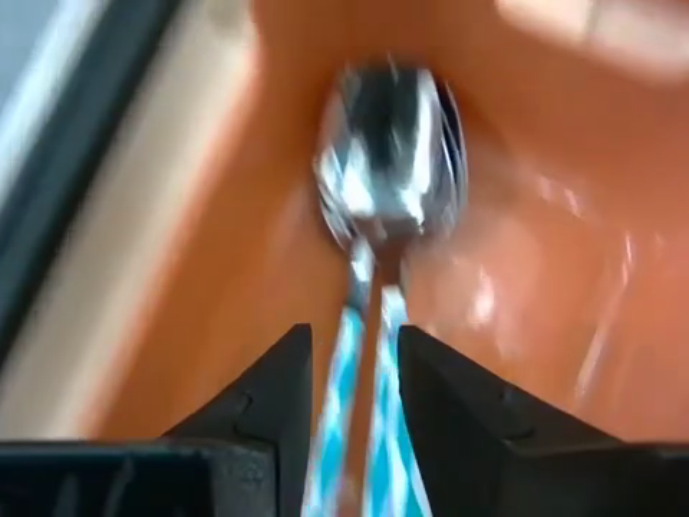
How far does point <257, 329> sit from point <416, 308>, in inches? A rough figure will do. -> about 2 inches
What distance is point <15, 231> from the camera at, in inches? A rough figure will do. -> about 6 inches
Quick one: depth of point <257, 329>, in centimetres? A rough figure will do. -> about 15 centimetres
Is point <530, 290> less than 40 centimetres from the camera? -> yes
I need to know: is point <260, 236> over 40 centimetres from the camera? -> no
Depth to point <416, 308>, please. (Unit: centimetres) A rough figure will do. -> about 15 centimetres
